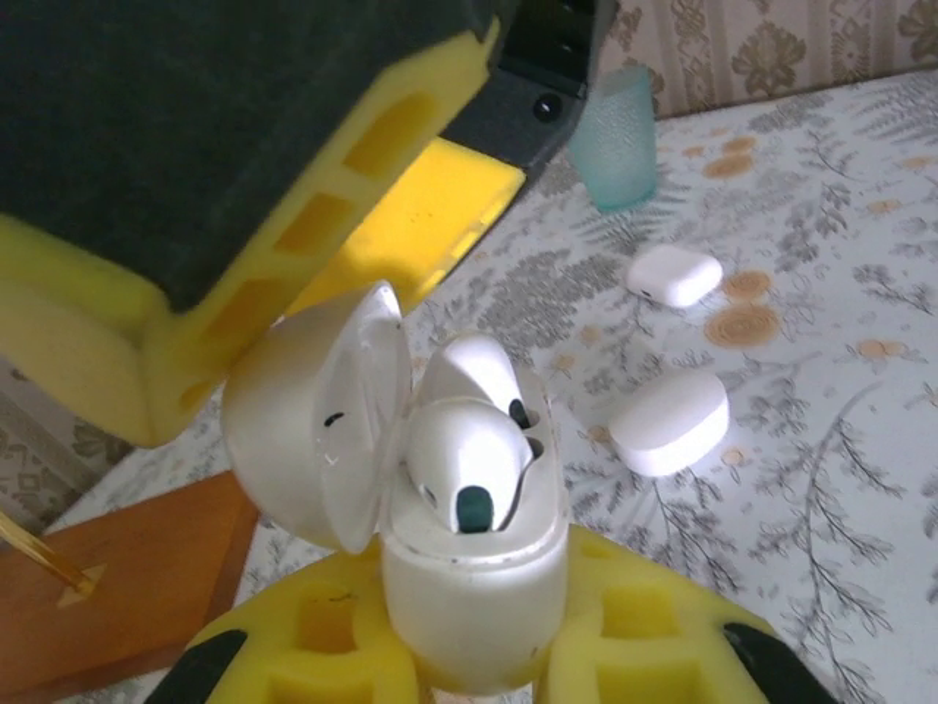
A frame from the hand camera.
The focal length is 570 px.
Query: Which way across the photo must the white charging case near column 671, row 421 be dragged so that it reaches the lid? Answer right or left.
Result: Left
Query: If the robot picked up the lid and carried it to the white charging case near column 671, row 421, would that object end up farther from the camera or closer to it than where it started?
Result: Farther
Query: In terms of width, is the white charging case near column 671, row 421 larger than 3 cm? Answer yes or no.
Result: Yes
